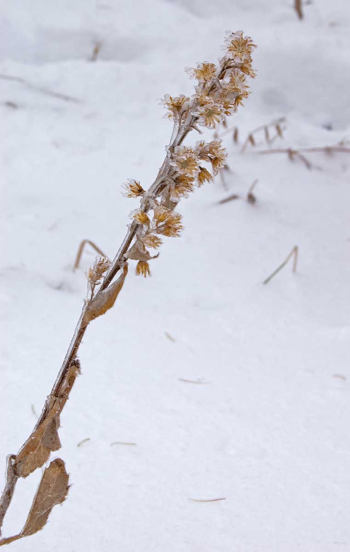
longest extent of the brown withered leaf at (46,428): 5 cm
